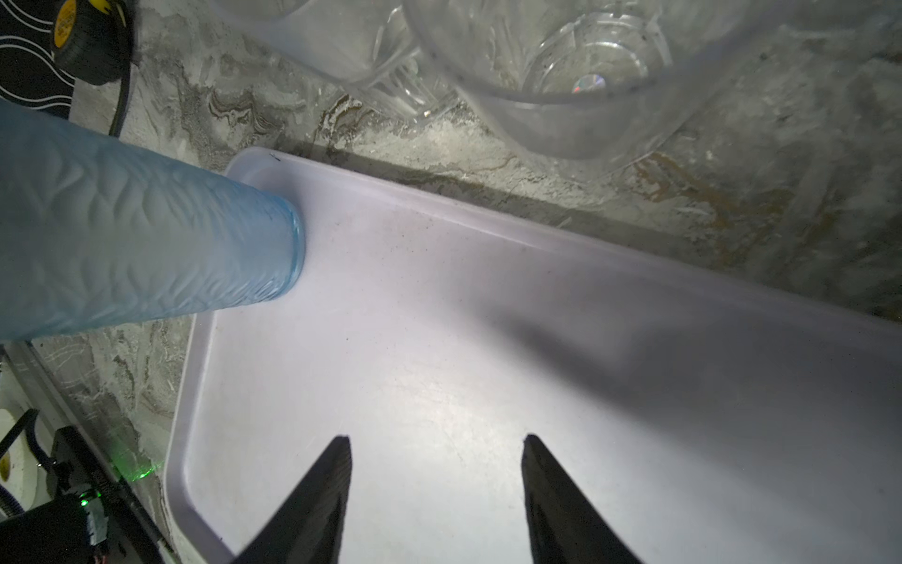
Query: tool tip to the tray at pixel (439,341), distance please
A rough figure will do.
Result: 69 millimetres
